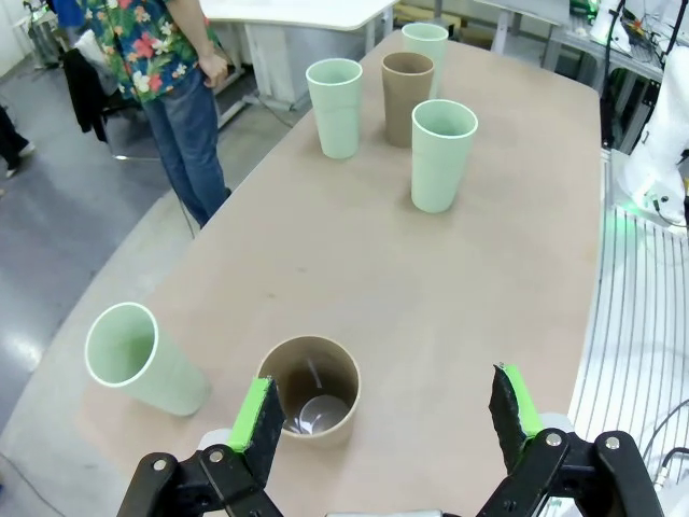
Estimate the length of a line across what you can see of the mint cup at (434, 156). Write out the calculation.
True size ≈ 7.4 cm
Edge pixels: (413, 156), (467, 157)
Size in the image = √((467 − 413)² + (157 − 156)²) = 54 px
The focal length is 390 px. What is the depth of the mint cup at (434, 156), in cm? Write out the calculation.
Depth = focal length × true size / size in the image = 390 × 7.4 / 54 = 53.4 cm
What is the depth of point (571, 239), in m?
0.563
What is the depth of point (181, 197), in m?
1.537
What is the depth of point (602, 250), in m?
0.721
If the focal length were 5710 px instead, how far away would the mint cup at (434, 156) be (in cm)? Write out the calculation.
Depth = focal length × true size / size in the image = 5710 × 7.4 / 54 = 782.5 cm
